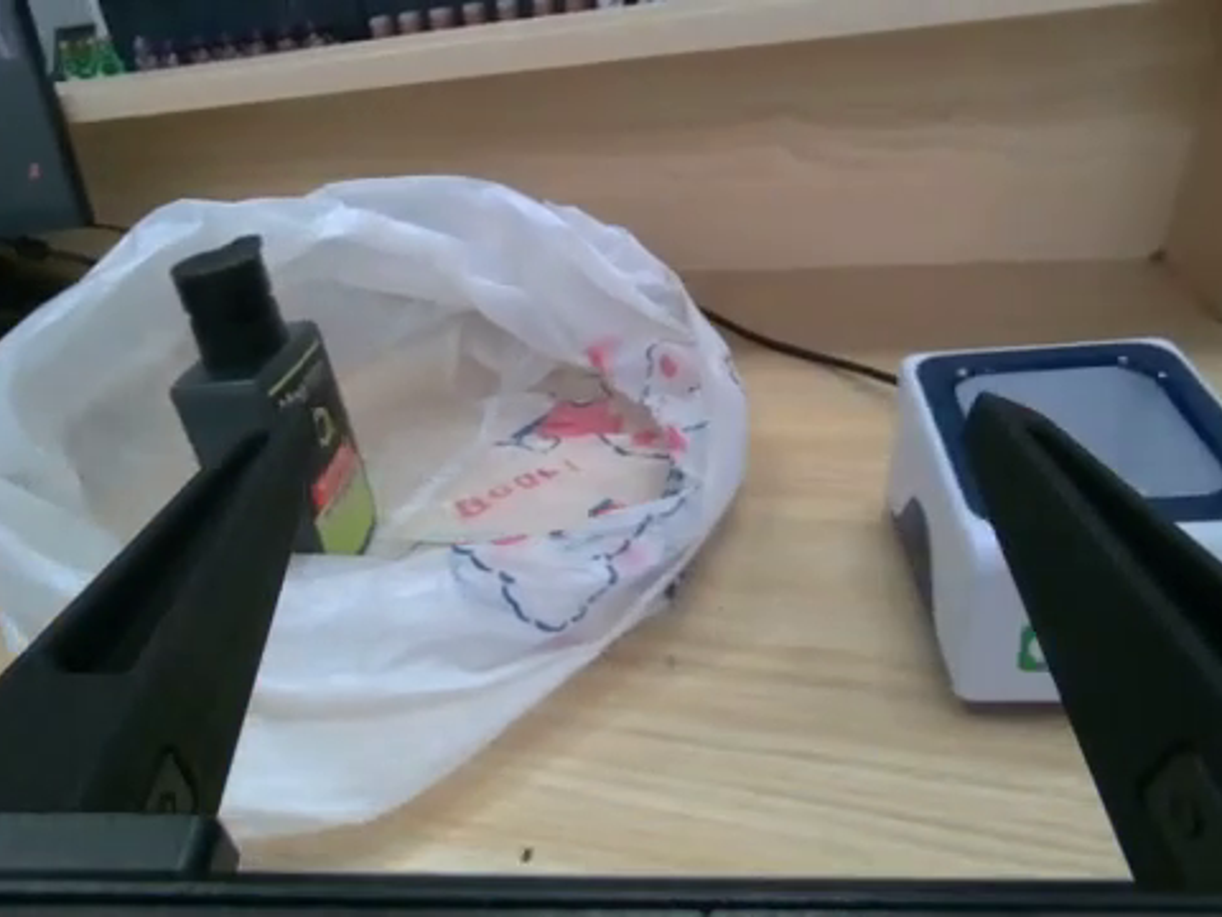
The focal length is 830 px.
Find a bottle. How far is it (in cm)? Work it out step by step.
Position in the image: (263, 370)
Edges: (188, 436), (334, 382)
Apparent size = sqrt((334 - 188)^2 + (436 - 382)^2) = 156 px
True size: about 5.9 cm
Depth = focal length * true size / apparent size = 830 * 5.9 / 156 = 31.4 cm
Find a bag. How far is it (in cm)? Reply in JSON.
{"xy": [540, 383], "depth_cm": 46.8}
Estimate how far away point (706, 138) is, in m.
0.569
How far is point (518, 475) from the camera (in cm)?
41.5
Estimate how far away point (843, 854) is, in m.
0.231
